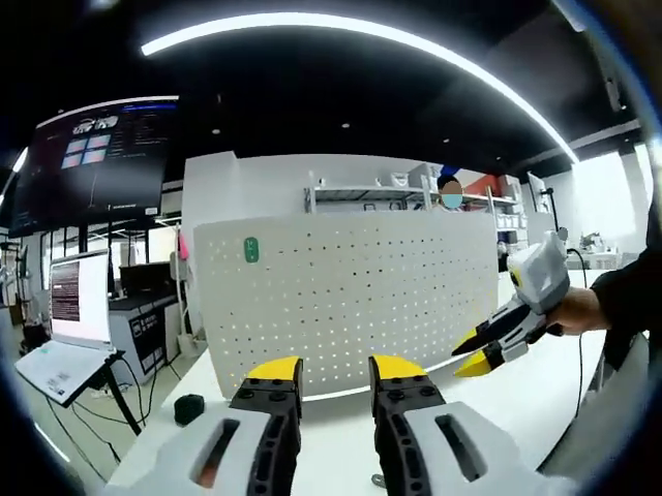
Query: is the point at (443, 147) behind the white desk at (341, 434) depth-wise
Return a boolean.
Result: True
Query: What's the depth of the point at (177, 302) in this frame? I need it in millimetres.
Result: 2062
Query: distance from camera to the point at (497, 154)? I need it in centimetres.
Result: 297.1
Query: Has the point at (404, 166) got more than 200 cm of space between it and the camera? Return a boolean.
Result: True
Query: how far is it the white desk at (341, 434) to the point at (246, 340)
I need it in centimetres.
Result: 23.9
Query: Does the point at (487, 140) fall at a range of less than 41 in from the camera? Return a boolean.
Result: False
